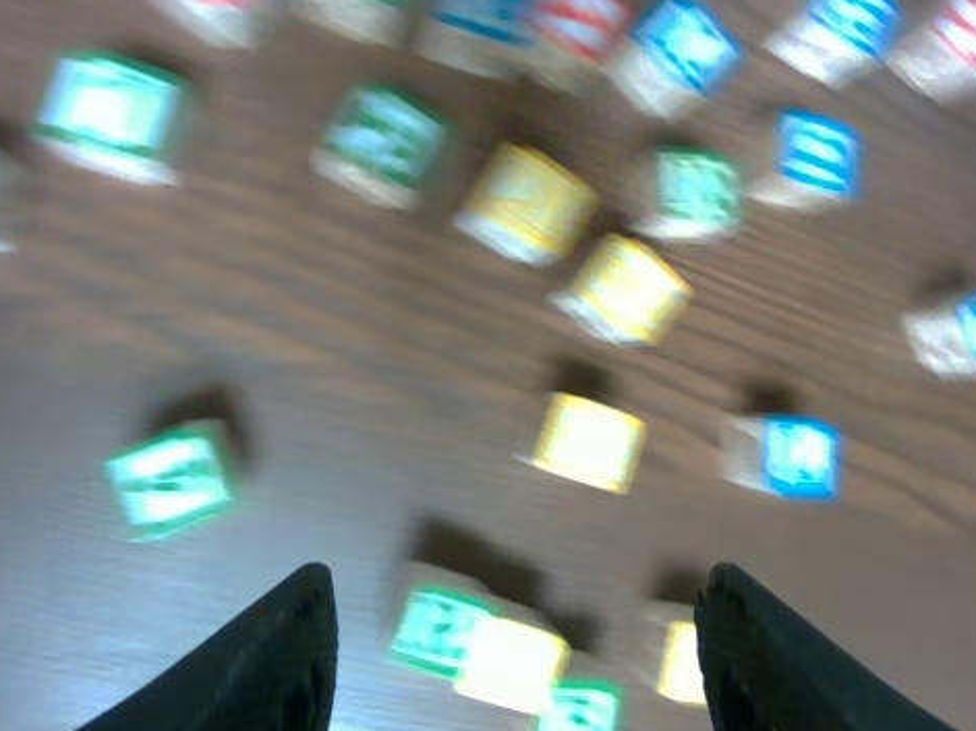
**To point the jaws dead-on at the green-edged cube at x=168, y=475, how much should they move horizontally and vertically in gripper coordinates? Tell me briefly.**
The gripper should go 110 mm left and 55 mm down.

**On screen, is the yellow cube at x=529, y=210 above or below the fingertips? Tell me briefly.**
In the camera image, the yellow cube at x=529, y=210 is above the fingertips.

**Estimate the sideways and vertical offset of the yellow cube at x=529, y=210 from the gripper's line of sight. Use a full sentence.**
To point right at the yellow cube at x=529, y=210, I need to shift 7 mm right and 14 mm up.

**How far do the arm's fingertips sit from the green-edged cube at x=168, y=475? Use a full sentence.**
Measured at the fingertips, my distance to the green-edged cube at x=168, y=475 is 163 mm.

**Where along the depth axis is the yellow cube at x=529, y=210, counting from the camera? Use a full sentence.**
In camera coordinates, the yellow cube at x=529, y=210 has a depth of 251 mm.

